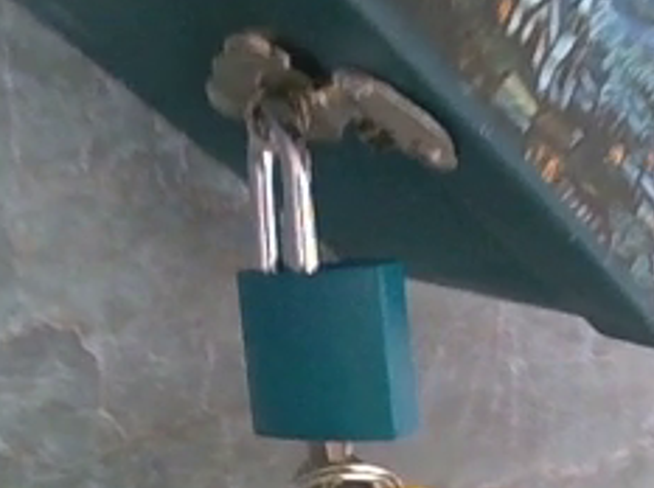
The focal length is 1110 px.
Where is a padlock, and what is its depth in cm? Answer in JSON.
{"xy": [324, 329], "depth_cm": 15.0}
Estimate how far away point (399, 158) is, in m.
0.151
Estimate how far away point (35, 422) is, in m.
0.180
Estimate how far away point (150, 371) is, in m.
0.196
